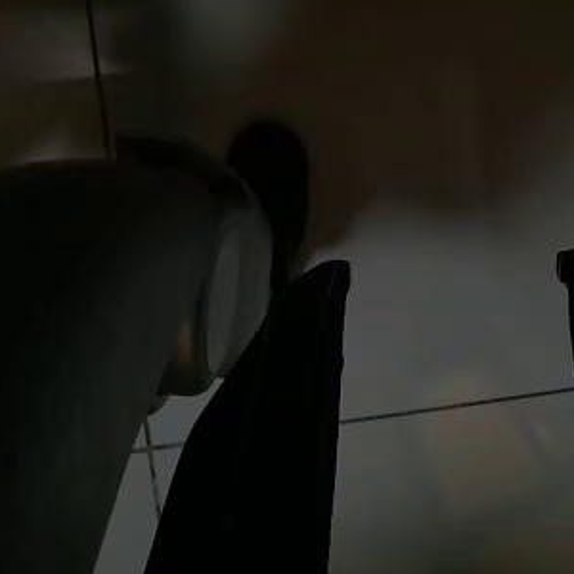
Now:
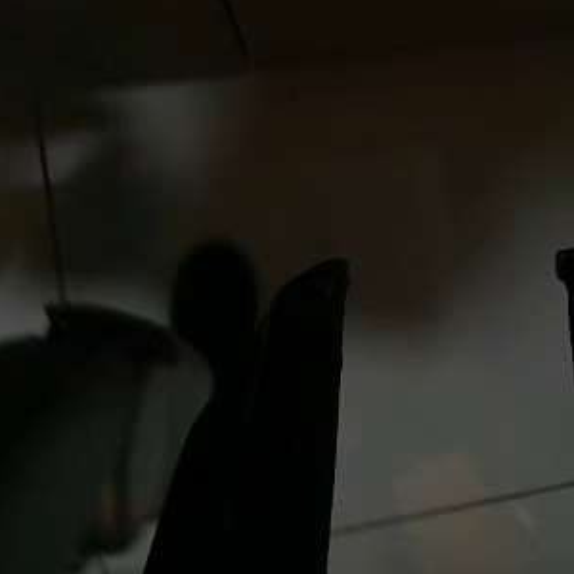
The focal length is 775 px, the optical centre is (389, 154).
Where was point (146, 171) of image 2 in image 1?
[198, 41]
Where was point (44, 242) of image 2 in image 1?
[93, 110]
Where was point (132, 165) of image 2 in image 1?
[184, 34]
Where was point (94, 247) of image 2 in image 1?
[144, 119]
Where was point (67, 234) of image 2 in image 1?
[116, 103]
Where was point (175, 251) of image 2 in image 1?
[226, 126]
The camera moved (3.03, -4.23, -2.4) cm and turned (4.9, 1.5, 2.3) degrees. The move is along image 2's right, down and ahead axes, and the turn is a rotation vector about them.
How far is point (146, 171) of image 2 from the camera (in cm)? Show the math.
Match in image 1: (198, 41)
Lens distortion: small
Corrected for the turn = (198, 41) rotated by (-4.9, -1.5, -2.3) degrees = (175, 116)
Parallax in y = 116 − 171 = -55 px
Pixels from centre = 116 − 154 = -38 px
Depth = (focal length × move down − pixels from centre × move ahead) / parallax = (775 × (-4.23) − (-38) × (-2.4)) / (-55) = (-3278.25 − 91.2) / (-55) = -3369.45 / (-55) = 61.3 cm
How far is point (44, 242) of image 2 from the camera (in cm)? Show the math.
Match in image 1: (93, 110)
Lens distortion: small
Corrected for the turn = (93, 110) rotated by (-4.9, -1.5, -2.3) degrees = (69, 189)
Parallax in y = 189 − 242 = -53 px
Pixels from centre = 189 − 154 = 35 px
Depth = (focal length × move down − pixels from centre × move ahead) / parallax = (775 × (-4.23) − 35 × (-2.4)) / (-53) = (-3278.25 − (-84)) / (-53) = -3194.25 / (-53) = 60.3 cm
